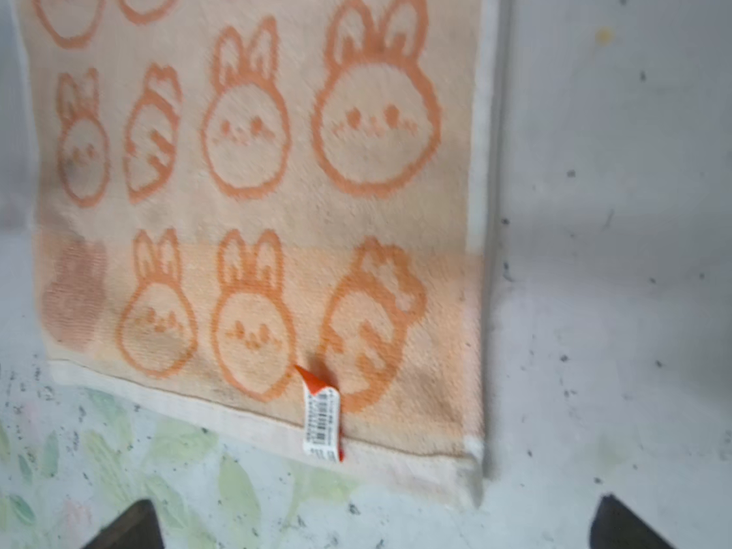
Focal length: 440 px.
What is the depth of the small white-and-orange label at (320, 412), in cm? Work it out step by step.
Physical size ≈ 3.3 cm
Endpoints: (316, 376), (326, 459)
Size in the image = √((326 - 316)² + (459 - 376)²) = 84 px
Depth = focal length · physical size / size in the image = 440 · 3.3 / 84 = 17.3 cm
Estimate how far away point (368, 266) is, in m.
0.163
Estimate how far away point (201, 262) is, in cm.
20.5
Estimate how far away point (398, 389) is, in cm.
16.2
